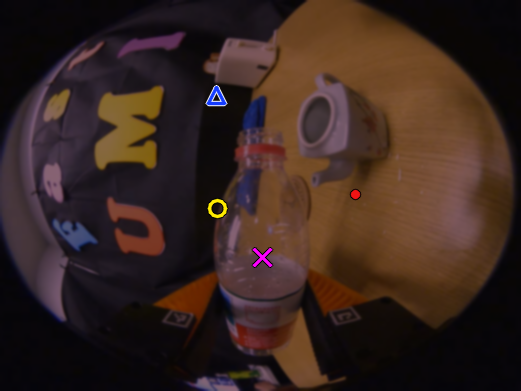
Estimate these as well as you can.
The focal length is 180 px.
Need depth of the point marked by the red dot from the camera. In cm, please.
15.5 centimeters
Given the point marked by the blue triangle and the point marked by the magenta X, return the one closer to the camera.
The point marked by the magenta X
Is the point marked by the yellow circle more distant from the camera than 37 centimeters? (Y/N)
Y
